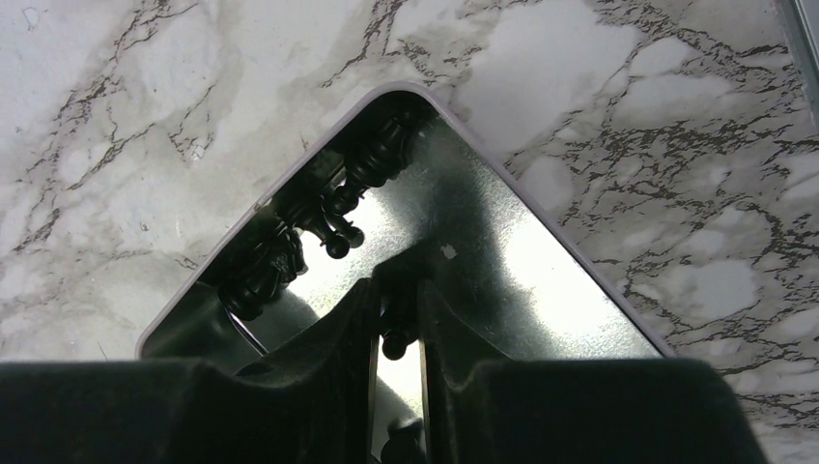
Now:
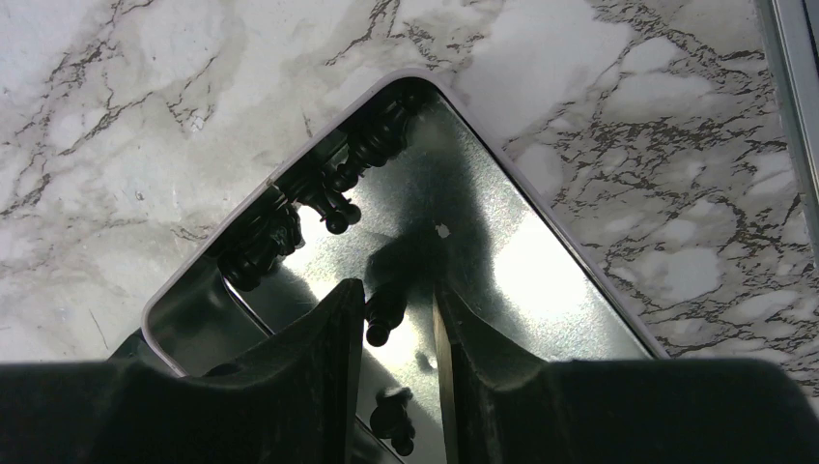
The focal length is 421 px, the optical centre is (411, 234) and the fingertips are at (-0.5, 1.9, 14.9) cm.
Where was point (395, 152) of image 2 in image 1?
[394, 171]
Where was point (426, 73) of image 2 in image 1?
[415, 87]
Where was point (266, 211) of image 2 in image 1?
[266, 237]
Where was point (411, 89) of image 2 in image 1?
[406, 105]
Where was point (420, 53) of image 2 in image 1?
[417, 69]
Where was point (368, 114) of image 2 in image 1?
[361, 133]
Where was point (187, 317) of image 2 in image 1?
[190, 347]
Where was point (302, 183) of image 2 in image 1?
[300, 207]
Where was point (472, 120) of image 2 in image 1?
[469, 134]
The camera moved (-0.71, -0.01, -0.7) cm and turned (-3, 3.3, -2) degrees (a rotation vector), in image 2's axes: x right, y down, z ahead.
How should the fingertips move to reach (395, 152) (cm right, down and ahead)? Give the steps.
Same point in image 1: (394, 171)
Lens distortion: small
With the camera's turn undone = (394, 171) rotated by (3, -3.3, 2) degrees = (372, 147)
Shift in x = 372 − 395 = -23 px
Pixels from centre = 372 − 411 = -39 px
Depth = (focal length × move right − pixels from centre × move ahead) ÷ shift = (421 × (-0.71) − (-39) × (-0.7)) ÷ (-23) = (-298.91 − 27.3) ÷ (-23) = -326.21 ÷ (-23) = 14.2 cm
Right of the camera = (x − centre x) × depth ÷ focal length = (395 − 411) × 14.2 ÷ 421 = -0.5 cm
Down from the camera = (y − centre y) × depth ÷ focal length = (152 − 234) × 14.2 ÷ 421 = -2.8 cm
From the fingertips = (right, down, depth) − fingertips = (-0.5, -2.8, 14.2) − (-0.5, 1.9, 14.9) = (0.0, -4.7, -0.7) cm
Between the fingers? no
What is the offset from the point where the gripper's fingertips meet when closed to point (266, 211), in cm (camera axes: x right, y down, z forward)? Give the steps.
Same point in image 1: (266, 237)
Lens distortion: small
With the camera's turn undone = (266, 237) rotated by (3, -3.3, 2) degrees = (238, 209)
Shift in x = 238 − 266 = -28 px
Pixels from centre = 238 − 411 = -173 px
Depth = (focal length × move right − pixels from centre × move ahead) ÷ shift = (421 × (-0.71) − (-173) × (-0.7)) ÷ (-28) = (-298.91 − 121.1) ÷ (-28) = -420.01 ÷ (-28) = 15.0 cm
Right of the camera = (x − centre x) × depth ÷ focal length = (266 − 411) × 15.0 ÷ 421 = -5.2 cm
Down from the camera = (y − centre y) × depth ÷ focal length = (211 − 234) × 15.0 ÷ 421 = -0.8 cm
From the fingertips = (right, down, depth) − fingertips = (-5.2, -0.8, 15.0) − (-0.5, 1.9, 14.9) = (-4.7, -2.7, 0.1) cm
Between the fingers? no
